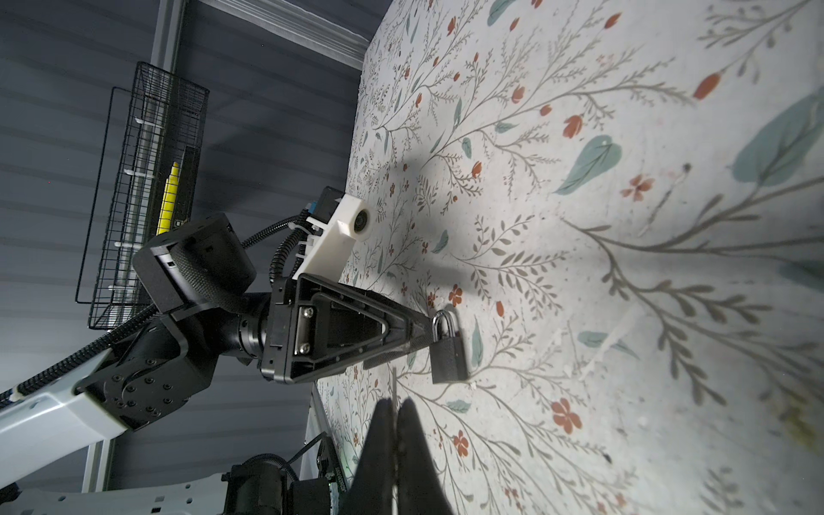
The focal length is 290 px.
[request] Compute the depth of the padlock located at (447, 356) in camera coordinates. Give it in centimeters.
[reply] 20.9
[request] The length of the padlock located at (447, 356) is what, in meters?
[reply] 0.054
